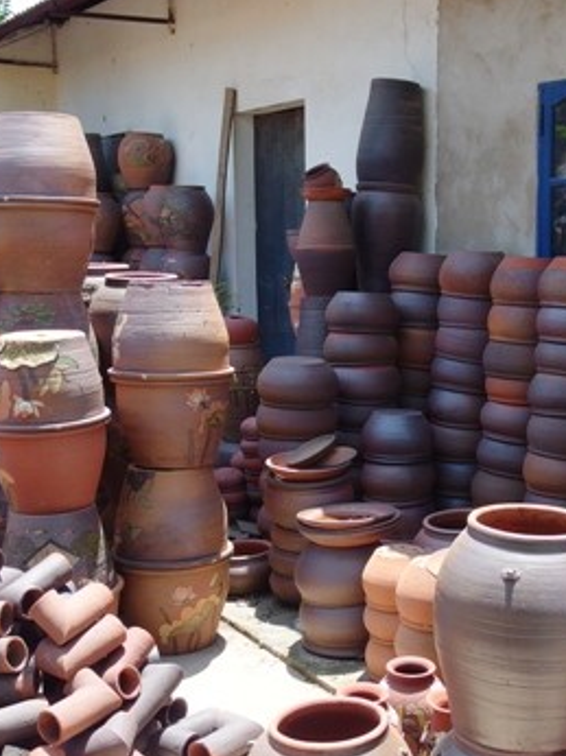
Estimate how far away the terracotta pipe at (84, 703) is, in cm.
305.1
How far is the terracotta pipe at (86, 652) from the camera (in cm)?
322.1
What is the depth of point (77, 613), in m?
3.256
